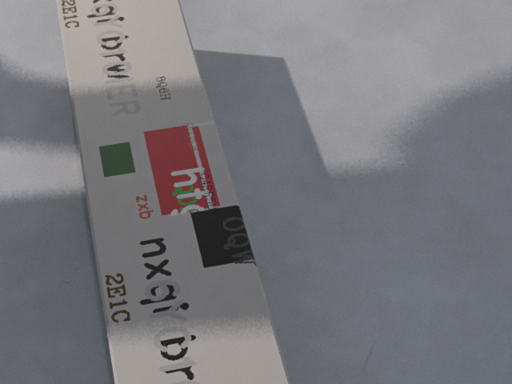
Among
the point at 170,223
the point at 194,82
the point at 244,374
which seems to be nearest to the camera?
the point at 244,374

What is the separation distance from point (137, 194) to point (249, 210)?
0.06 metres

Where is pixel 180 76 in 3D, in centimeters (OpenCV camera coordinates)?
(-2.6, -4.0, 33.3)

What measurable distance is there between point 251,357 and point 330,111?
0.14m

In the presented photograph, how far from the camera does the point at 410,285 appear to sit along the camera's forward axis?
1.054 ft

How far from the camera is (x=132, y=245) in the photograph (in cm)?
28.4

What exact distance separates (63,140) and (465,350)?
0.548 feet

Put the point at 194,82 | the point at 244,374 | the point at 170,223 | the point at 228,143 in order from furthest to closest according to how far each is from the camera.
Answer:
the point at 228,143, the point at 194,82, the point at 170,223, the point at 244,374

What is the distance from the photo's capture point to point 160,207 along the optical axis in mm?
294

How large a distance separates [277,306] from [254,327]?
0.164 ft

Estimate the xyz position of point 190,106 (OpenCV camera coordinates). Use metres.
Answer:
(-0.022, -0.029, 0.324)

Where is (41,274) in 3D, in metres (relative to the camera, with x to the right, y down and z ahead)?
(-0.072, 0.028, 0.322)

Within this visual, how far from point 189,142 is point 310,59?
0.337 feet

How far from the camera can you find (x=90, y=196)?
0.30 metres

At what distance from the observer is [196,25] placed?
0.41 m

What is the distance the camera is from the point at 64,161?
1.171ft

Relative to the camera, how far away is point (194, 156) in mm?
308

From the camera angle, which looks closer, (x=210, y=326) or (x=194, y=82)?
(x=210, y=326)

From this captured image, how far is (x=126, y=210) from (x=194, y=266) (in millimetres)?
30

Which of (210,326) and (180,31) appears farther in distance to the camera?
(180,31)

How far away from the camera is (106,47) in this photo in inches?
13.51

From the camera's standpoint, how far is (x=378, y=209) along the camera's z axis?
1.126ft
